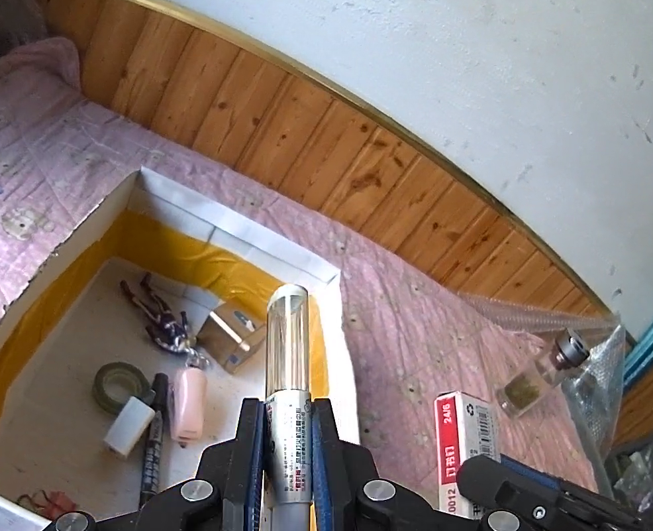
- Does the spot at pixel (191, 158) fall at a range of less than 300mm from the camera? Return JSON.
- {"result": false}
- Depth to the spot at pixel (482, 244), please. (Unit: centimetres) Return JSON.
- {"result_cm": 84.5}
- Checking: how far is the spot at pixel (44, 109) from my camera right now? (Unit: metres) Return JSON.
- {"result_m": 0.524}
